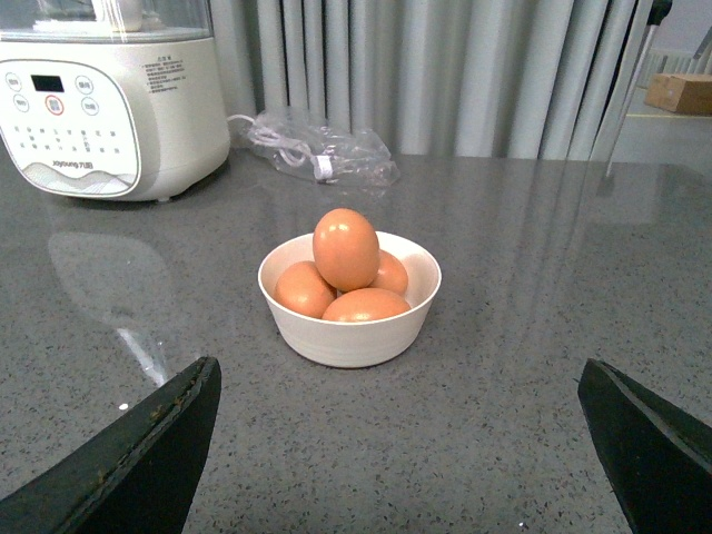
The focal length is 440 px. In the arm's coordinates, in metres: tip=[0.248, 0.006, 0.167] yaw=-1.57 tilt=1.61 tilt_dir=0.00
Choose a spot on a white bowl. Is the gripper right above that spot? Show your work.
White bowl: pixel (367, 344)
Going straight down, the gripper lands: below the image
Offset right in the image ≈ -0.004 m
Offset up in the image ≈ 0.132 m
Image right, in the arm's axes = (cos(yaw), sin(yaw)) = (cos(-1.57), sin(-1.57)) = (0.001, -1.000)
Image up, in the arm's axes = (-sin(yaw), cos(yaw)) = (1.000, 0.001)
Move = offset right * image right + offset up * image up = -0.004 * (0.001, -1.000) + 0.132 * (1.000, 0.001) = (0.132, 0.004) m
Target = tip + move = (0.248, 0.006) + (0.132, 0.004) = (0.380, 0.010) m
Length of the move = sqrt(0.132^2 + 0.004^2) = 0.132 m
Lined up (within 0.02 m)? 0.132 >= 0.02, so no
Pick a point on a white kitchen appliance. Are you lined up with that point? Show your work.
White kitchen appliance: pixel (112, 106)
Going straight down, the gripper lands: below the image
Offset right in the image ≈ -0.243 m
Offset up in the image ≈ 0.369 m
Image right, in the arm's axes = (cos(yaw), sin(yaw)) = (cos(-1.57), sin(-1.57)) = (0.001, -1.000)
Image up, in the arm's axes = (-sin(yaw), cos(yaw)) = (1.000, 0.001)
Move = offset right * image right + offset up * image up = -0.243 * (0.001, -1.000) + 0.369 * (1.000, 0.001) = (0.369, 0.243) m
Target = tip + move = (0.248, 0.006) + (0.369, 0.243) = (0.617, 0.249) m
Length of the move = sqrt(0.369^2 + 0.243^2) = 0.442 m
Lined up (within 0.02 m)? 0.442 >= 0.02, so no
